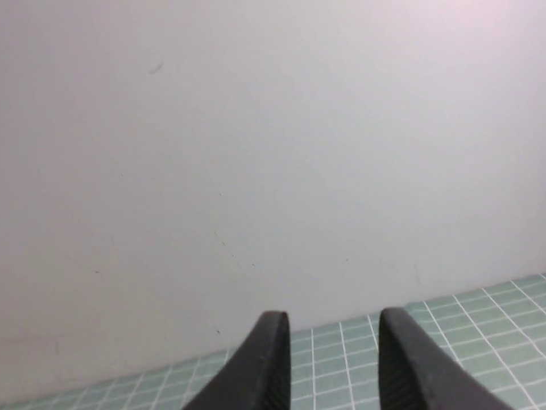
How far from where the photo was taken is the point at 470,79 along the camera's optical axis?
0.73 m

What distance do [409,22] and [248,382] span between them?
2.339 feet

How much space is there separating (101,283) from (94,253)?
5.2cm

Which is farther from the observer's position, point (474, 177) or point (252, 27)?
point (474, 177)

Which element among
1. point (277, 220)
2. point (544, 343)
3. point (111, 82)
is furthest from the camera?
point (277, 220)

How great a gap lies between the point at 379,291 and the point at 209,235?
28.8 cm

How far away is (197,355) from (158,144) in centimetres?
35.6

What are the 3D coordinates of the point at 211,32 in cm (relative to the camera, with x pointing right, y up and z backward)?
(-8.4, 23.9, -72.8)

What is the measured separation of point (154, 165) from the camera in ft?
2.59

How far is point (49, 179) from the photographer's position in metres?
0.80

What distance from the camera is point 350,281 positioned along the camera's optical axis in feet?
2.72

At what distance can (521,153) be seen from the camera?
0.76 meters

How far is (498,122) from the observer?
745 mm

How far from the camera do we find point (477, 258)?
0.81 meters

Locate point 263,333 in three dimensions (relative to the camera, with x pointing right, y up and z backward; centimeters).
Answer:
(-0.2, -2.6, -10.3)

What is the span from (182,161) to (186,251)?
0.15 m

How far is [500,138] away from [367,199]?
0.22 meters

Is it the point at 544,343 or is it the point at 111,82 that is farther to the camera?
the point at 111,82

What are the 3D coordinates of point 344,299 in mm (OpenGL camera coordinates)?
(118, -155, -836)

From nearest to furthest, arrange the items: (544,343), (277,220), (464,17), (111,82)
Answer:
(544,343), (464,17), (111,82), (277,220)

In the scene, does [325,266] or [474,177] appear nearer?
[474,177]

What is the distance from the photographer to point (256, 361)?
3.58 inches

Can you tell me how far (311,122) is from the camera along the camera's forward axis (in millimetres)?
759
